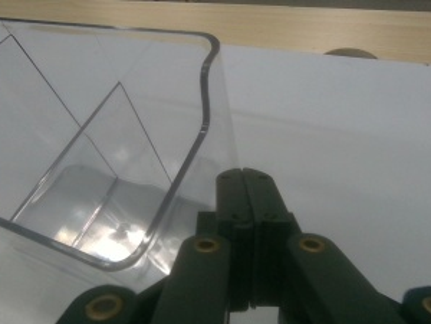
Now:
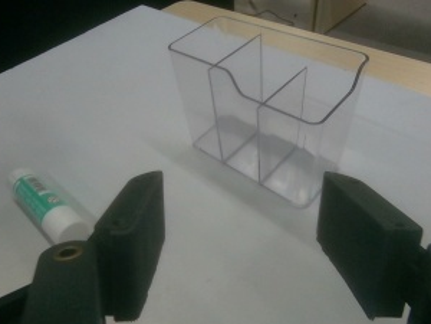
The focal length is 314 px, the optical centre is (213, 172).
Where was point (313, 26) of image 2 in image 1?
out of view
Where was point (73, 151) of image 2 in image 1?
out of view
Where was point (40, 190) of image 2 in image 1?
out of view
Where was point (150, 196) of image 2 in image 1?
on the gripper
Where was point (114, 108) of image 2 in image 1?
out of view
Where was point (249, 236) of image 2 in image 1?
out of view
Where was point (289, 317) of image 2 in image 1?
out of view
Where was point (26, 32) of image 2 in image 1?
out of view
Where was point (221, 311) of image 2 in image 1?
out of view
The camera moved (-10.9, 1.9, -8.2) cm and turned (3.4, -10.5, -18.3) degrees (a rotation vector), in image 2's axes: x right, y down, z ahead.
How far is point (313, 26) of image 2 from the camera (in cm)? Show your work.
Match in image 1: out of view, so can't triangulate
Depth by eye: about 167.4 cm
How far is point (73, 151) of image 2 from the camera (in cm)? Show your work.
Match in image 1: out of view, so can't triangulate
Depth by eye: about 32.1 cm
